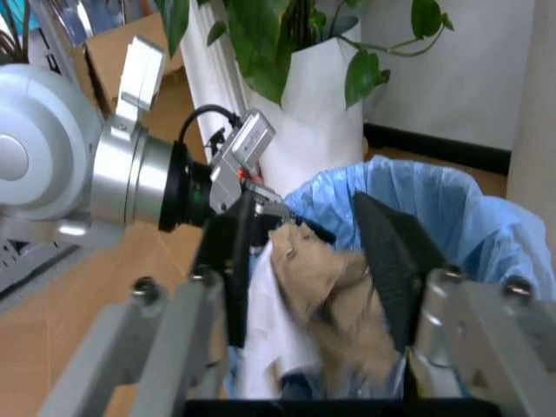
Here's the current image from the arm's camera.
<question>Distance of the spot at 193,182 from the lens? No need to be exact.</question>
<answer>32 cm or so.</answer>
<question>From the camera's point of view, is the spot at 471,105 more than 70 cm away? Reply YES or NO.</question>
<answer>YES.</answer>
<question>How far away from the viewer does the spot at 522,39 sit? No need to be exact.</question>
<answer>Its depth is about 74 cm.</answer>
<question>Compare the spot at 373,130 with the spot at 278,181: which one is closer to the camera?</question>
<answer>The spot at 278,181.</answer>
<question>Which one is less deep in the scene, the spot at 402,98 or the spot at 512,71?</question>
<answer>I'd say the spot at 512,71.</answer>
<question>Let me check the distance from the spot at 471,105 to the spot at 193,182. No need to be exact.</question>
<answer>Straight line: 95 cm.</answer>
